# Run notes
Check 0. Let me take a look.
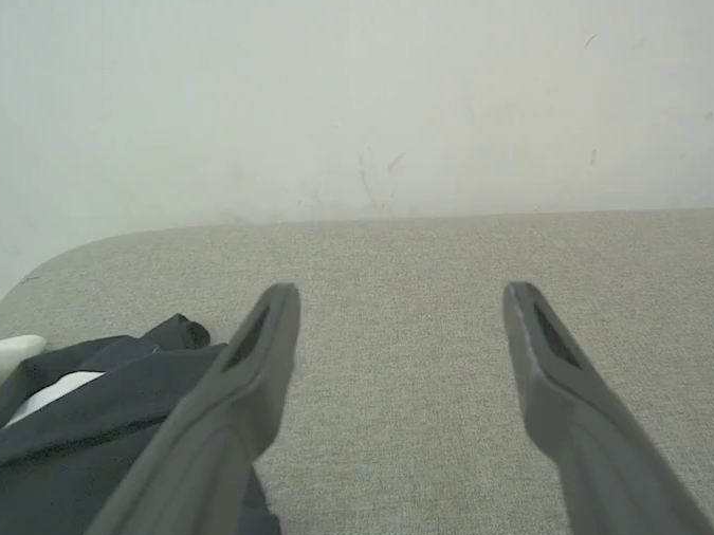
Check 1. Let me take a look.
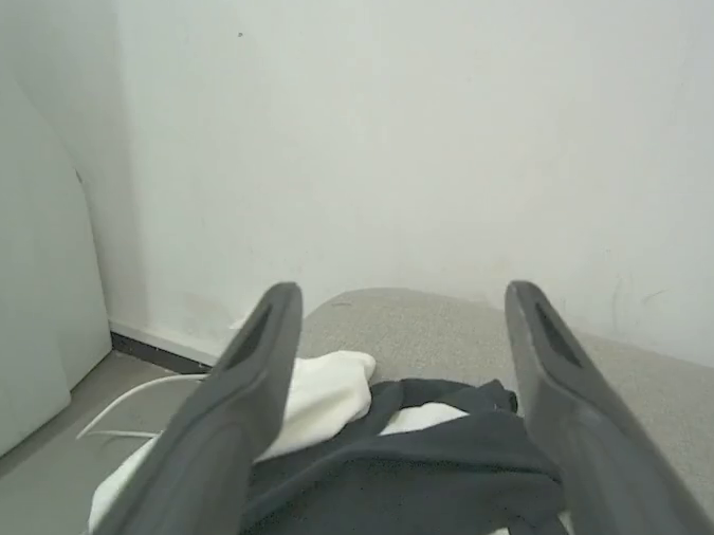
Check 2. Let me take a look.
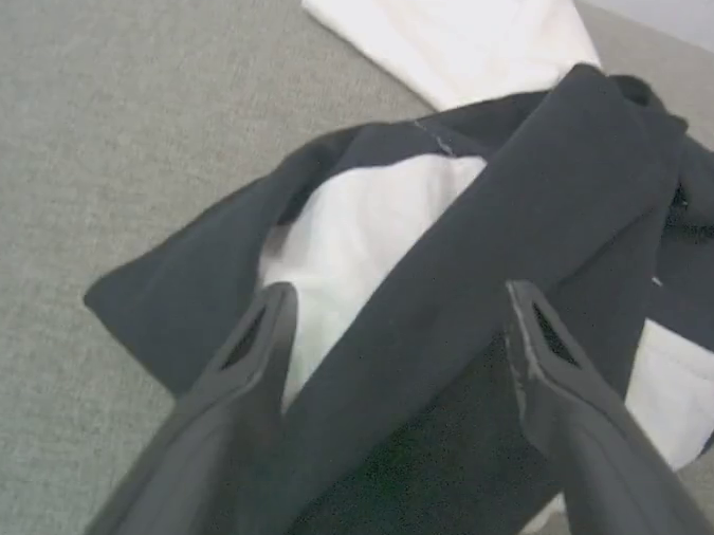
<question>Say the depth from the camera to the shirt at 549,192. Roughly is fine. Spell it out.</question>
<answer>fifteen centimetres</answer>
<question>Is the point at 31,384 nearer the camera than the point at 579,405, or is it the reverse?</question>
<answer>the point at 579,405</answer>
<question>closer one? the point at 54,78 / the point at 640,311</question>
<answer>the point at 640,311</answer>
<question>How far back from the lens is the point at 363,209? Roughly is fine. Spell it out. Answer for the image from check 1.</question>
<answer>seventy centimetres</answer>
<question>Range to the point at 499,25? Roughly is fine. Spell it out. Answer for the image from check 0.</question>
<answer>forty-eight centimetres</answer>
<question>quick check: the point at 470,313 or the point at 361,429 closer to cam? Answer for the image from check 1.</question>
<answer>the point at 361,429</answer>
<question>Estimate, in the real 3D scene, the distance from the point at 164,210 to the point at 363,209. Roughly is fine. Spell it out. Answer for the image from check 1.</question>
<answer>thirty-five centimetres</answer>
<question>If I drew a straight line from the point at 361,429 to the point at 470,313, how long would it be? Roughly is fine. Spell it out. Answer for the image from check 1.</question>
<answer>twenty-four centimetres</answer>
